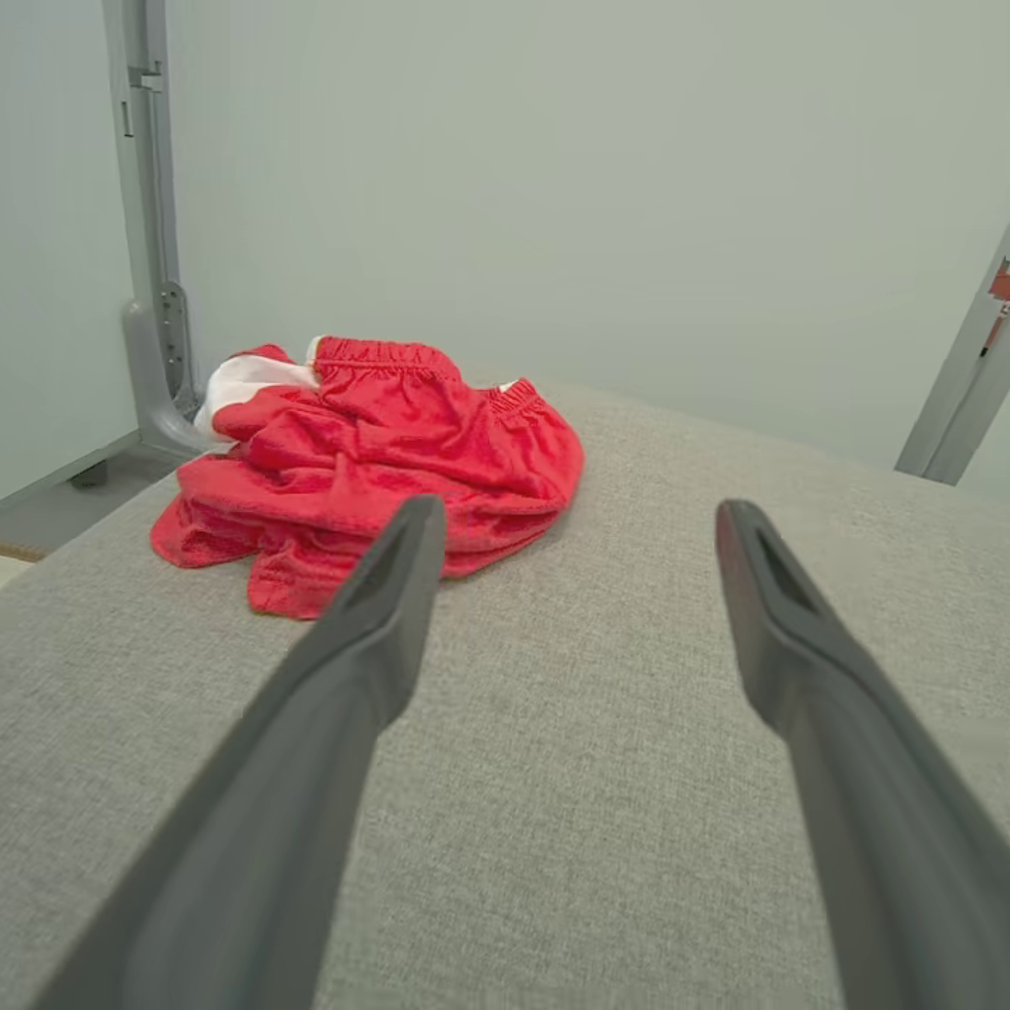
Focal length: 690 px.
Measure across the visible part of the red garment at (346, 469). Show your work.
Actual span ≈ 21.7 cm
Edge pixels: (157, 522), (556, 411)
Apparent span = √((556 − 157)² + (522 − 411)²) = 414 px
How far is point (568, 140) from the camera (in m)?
0.729
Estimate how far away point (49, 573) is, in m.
0.286
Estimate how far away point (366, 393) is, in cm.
32.9
